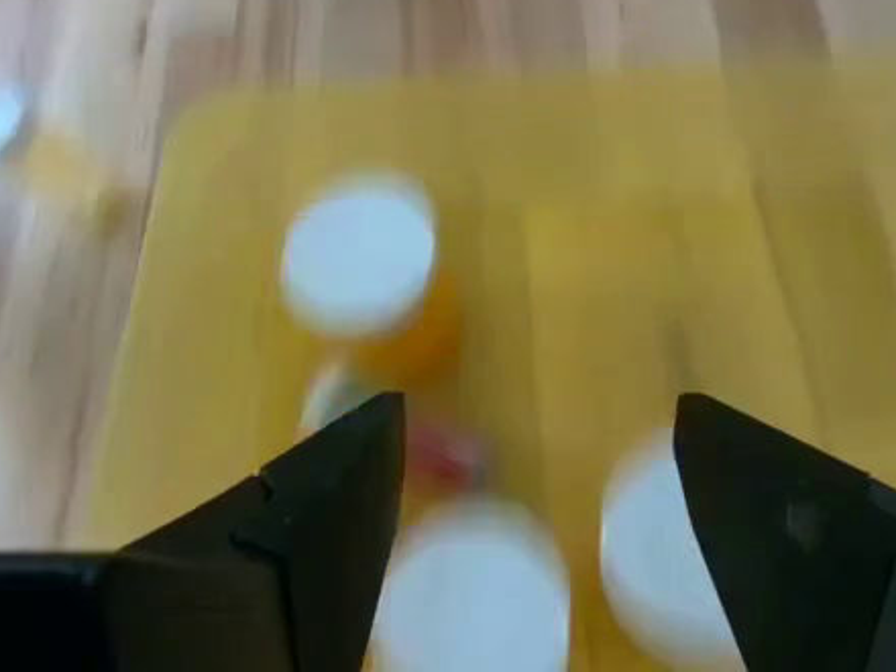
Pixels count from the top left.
To line up with the round white cap at x=662, y=597, the gripper must shift right.
From the look of it, the round white cap at x=662, y=597 is 5 in from the camera.
Measured in the wrist cam image, the round white cap at x=662, y=597's vertical distance from the end effector's aim line is 2 in down.
